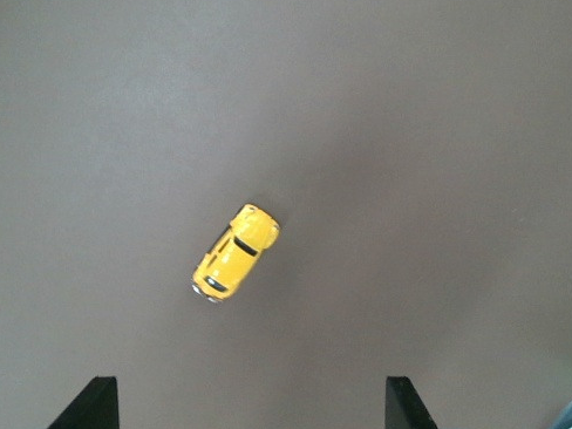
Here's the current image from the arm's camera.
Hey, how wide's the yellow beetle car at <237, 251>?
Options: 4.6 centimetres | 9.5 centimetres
4.6 centimetres
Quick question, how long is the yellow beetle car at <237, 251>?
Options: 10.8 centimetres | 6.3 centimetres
10.8 centimetres
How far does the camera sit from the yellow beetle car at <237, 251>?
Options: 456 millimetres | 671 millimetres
456 millimetres
